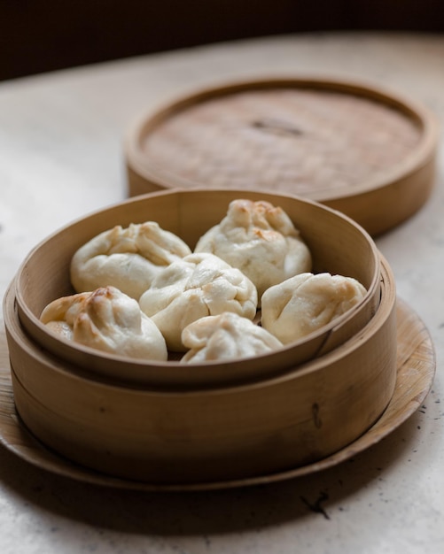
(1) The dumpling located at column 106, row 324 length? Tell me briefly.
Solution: 0.063 meters end to end.
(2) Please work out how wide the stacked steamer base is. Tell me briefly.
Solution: Just about 0.187 meters.
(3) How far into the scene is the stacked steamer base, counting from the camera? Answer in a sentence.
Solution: It's about 0.568 meters away.
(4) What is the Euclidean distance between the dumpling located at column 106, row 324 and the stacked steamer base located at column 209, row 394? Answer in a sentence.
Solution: They're about 0.080 meters apart.
